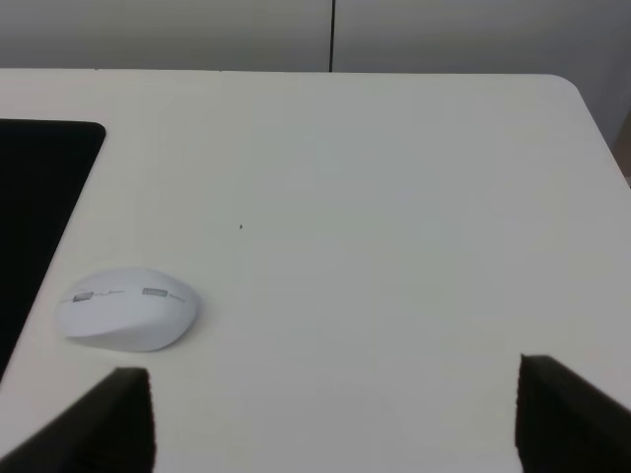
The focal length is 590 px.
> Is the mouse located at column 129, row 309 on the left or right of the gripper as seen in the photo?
left
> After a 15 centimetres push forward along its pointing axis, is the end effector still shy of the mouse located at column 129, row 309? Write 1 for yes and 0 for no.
1
